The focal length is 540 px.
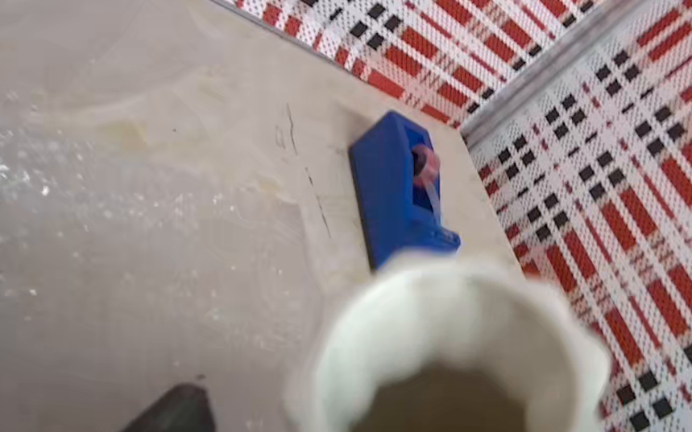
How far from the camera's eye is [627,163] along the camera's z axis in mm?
709

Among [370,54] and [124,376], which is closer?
[124,376]

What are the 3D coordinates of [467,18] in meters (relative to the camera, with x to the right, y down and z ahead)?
(0.170, -0.258, 0.713)

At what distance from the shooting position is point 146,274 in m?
0.358

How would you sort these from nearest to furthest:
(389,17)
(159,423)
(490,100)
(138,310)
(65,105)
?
(159,423), (138,310), (65,105), (389,17), (490,100)

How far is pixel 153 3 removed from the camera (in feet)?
1.592

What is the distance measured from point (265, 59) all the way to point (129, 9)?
140 millimetres

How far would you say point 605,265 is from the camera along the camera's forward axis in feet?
2.365

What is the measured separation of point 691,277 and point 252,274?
0.547 metres

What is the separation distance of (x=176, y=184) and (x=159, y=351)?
11.2 cm

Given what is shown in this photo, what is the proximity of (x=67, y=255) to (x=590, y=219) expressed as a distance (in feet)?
2.102

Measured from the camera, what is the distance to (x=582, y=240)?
0.749m

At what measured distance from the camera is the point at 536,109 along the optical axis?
0.826 metres

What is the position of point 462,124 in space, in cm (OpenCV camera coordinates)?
(19.6, -14.3, 88.0)

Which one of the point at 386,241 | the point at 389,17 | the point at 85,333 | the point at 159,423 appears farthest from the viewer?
the point at 389,17

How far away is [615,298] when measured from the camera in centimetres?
70.6

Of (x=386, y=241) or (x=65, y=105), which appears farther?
(x=386, y=241)

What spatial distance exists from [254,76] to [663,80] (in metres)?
0.555

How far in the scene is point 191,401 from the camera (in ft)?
0.367

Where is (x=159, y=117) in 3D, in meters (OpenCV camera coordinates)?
(-0.132, -0.071, 0.430)

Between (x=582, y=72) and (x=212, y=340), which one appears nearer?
(x=212, y=340)

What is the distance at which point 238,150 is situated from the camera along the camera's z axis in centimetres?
46.9

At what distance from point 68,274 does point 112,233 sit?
35 millimetres
